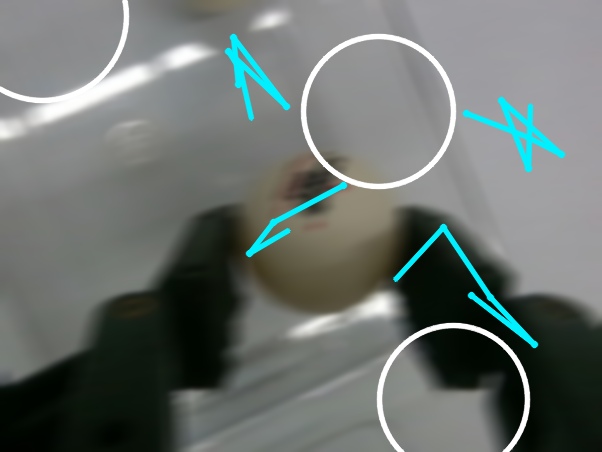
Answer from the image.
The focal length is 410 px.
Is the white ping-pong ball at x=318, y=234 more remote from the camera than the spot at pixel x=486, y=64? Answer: no
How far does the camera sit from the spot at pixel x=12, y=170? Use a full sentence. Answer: The spot at pixel x=12, y=170 has a depth from the camera of 154 millimeters.
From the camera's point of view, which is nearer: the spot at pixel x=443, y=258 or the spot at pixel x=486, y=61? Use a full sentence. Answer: For the spot at pixel x=443, y=258 versus the spot at pixel x=486, y=61, closer to the camera is the spot at pixel x=443, y=258.
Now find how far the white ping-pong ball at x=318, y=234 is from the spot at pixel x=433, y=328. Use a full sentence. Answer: Measured point to point, the spot at pixel x=433, y=328 and the white ping-pong ball at x=318, y=234 are 30 millimeters apart.
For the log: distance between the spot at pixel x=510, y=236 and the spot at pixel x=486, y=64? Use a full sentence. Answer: The segment joining the spot at pixel x=510, y=236 and the spot at pixel x=486, y=64 has a length of 76 millimeters.
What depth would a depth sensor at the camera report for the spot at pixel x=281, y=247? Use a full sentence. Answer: Measured from the camera, the spot at pixel x=281, y=247 is 90 millimeters away.
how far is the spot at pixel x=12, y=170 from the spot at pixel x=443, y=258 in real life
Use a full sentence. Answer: The spot at pixel x=443, y=258 and the spot at pixel x=12, y=170 are 162 millimeters apart.
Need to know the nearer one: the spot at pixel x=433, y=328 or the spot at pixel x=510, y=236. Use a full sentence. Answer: From the camera's viewpoint, the closer of the spot at pixel x=433, y=328 and the spot at pixel x=510, y=236 is the spot at pixel x=433, y=328.
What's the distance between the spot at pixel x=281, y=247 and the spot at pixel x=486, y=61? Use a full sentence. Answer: The spot at pixel x=486, y=61 lies at a distance from the spot at pixel x=281, y=247 of about 145 millimeters.
